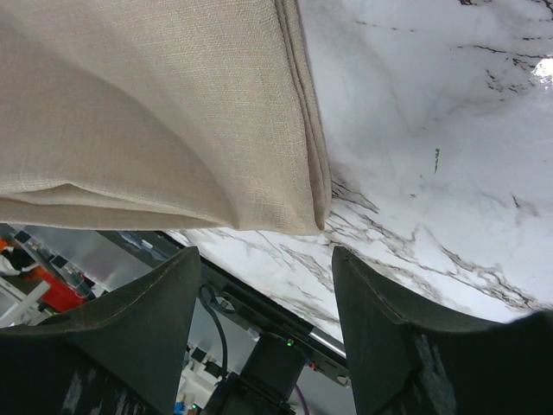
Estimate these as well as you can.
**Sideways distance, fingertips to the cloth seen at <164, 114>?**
Just about 57 mm to the left.

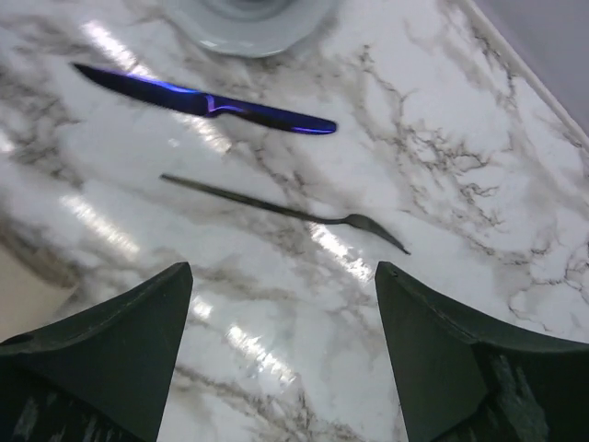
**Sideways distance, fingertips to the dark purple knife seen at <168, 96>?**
Just about 97 mm to the left.

